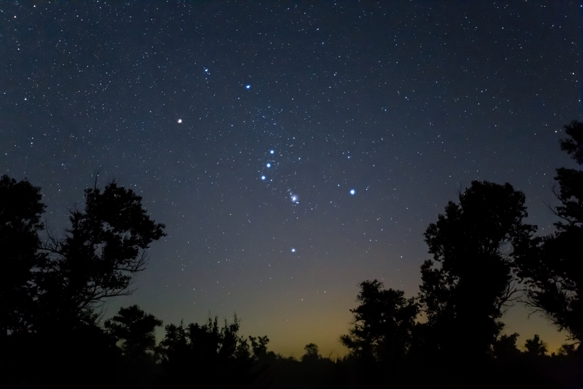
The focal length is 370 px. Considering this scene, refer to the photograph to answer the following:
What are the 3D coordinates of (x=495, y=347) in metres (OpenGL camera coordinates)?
(30.06, -22.56, -54.38)

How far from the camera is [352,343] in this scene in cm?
4466

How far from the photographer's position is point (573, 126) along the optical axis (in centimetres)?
1942

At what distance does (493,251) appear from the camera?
2525 centimetres

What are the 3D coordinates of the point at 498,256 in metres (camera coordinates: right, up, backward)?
(13.89, -4.15, -24.84)

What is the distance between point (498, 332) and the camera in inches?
993

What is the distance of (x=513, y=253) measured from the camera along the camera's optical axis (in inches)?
954

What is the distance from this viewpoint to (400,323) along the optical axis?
42.3 metres

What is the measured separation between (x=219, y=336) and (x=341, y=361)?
33032mm

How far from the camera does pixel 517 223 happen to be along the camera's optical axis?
2506 centimetres

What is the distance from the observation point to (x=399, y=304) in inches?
1703

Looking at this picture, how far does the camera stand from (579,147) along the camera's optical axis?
19203mm

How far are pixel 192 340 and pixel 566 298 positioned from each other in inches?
778

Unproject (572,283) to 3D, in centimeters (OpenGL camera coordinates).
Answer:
(1517, -482, -1997)
